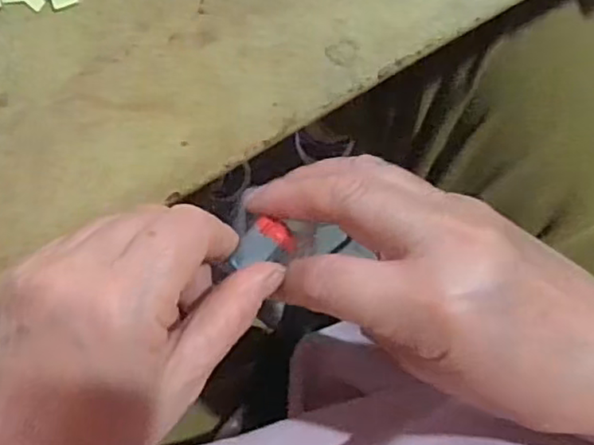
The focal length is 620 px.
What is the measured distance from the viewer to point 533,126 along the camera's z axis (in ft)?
1.26

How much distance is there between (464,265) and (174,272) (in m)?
0.10

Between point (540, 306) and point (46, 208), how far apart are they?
0.663 ft

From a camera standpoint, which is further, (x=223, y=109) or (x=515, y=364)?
(x=223, y=109)

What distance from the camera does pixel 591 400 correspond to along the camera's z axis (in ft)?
0.77

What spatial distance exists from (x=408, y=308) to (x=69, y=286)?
111 millimetres

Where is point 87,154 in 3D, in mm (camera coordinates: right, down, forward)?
(-95, -31, 267)

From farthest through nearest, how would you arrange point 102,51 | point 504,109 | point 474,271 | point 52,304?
point 504,109 > point 102,51 > point 474,271 > point 52,304

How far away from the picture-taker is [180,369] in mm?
225

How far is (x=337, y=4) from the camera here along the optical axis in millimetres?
258

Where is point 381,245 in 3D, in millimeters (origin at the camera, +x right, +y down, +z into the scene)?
(29, 8, 231)

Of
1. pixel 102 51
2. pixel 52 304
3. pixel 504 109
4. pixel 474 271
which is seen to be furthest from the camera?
pixel 504 109

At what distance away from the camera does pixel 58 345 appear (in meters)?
0.19

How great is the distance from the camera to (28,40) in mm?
260

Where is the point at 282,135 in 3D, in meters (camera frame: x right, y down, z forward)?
(-0.007, -0.038, 0.265)

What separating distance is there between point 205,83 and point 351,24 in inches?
2.63

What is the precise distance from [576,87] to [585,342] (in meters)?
0.20

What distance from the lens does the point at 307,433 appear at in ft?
1.14

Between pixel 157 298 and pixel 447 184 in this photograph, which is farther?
pixel 447 184

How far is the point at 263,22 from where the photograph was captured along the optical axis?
0.849ft

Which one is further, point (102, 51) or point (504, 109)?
point (504, 109)

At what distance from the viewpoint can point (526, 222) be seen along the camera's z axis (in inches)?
15.77

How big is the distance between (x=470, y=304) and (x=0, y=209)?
0.664ft
